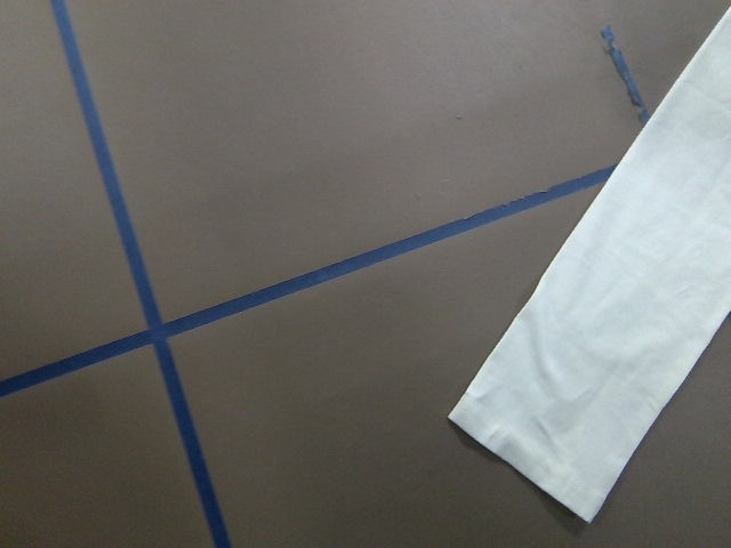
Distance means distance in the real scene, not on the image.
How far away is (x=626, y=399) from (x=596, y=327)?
5.5 cm

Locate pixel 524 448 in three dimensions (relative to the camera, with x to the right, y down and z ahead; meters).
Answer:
(0.110, 0.119, 0.370)

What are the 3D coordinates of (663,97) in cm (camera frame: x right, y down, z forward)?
(23.8, -14.4, 42.4)

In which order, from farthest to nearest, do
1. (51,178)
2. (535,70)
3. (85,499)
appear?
(535,70) > (51,178) > (85,499)

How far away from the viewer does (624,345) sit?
387 mm

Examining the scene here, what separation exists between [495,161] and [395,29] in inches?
5.13

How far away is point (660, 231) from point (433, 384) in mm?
212

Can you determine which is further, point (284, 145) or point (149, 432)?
point (284, 145)

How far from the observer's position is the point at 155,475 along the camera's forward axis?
34.8 centimetres

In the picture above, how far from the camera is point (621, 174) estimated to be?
1.345 ft

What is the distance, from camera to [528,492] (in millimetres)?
366

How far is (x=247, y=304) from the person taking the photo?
37.2 cm

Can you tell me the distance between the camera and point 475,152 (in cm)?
40.3

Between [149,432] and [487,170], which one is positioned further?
[487,170]

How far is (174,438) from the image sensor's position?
35.3 cm

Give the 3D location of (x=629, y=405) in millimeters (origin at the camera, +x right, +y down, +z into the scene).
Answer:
(189, 92, 380)

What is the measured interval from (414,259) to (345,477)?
0.158 meters

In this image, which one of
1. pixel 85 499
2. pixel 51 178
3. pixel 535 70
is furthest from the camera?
pixel 535 70

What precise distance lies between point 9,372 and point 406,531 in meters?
0.284

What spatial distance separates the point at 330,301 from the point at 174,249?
116 mm

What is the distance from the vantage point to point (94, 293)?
364 millimetres

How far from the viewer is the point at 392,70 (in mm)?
409
